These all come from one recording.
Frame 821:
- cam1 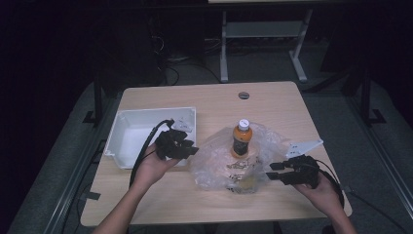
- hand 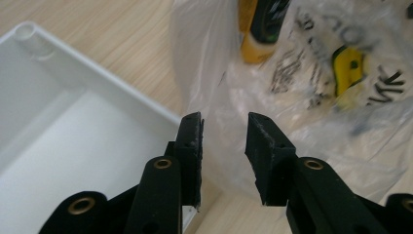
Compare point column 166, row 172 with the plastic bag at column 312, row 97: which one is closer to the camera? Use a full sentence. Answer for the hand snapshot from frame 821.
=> The nearer to the camera, of point column 166, row 172 and the plastic bag at column 312, row 97, is point column 166, row 172.
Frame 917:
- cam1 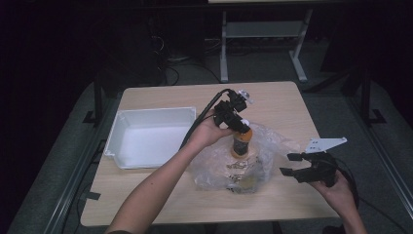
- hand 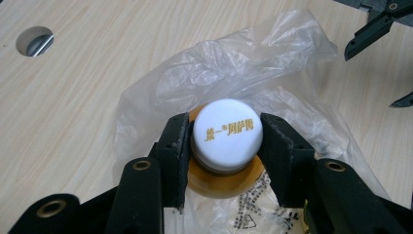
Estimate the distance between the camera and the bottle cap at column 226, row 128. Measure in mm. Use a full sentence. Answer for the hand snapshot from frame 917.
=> The bottle cap at column 226, row 128 appears at a camera distance of 92 millimetres.
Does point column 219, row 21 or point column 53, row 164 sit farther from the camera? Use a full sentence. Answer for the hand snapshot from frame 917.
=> Of the pair point column 219, row 21 and point column 53, row 164, the one farther out is point column 219, row 21.
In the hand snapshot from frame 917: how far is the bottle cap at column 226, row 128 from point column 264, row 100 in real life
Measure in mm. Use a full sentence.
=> The vector from point column 264, row 100 to the bottle cap at column 226, row 128 has a length of 149 millimetres.
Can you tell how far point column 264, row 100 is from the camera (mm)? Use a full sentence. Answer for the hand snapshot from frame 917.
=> Measured from the camera, point column 264, row 100 is 229 millimetres away.
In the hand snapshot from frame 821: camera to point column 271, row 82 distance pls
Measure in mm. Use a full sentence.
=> The estimated depth of point column 271, row 82 from the camera is 246 millimetres.
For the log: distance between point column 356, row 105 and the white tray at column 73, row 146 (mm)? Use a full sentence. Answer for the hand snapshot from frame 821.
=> Going straight from point column 356, row 105 to the white tray at column 73, row 146 covers 298 millimetres.
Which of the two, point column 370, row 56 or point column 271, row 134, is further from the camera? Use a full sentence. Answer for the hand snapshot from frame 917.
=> Between point column 271, row 134 and point column 370, row 56, the one that lies farther from the camera is point column 370, row 56.
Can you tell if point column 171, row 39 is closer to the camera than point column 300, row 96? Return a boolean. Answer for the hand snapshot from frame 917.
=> false
